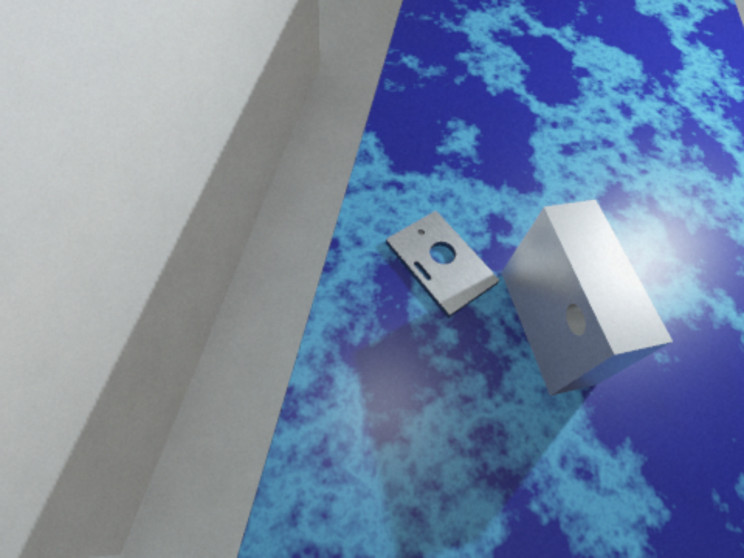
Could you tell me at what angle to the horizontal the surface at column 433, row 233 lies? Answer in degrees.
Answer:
About 1 deg.
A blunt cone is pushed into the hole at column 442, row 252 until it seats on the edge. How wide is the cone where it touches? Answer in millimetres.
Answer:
About 40 millimetres.
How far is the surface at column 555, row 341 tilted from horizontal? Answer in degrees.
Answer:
About 90 deg.
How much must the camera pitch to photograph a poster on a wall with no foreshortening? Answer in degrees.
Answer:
About 62 deg.
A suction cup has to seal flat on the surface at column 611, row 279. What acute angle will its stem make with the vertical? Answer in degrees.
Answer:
About 0 deg.
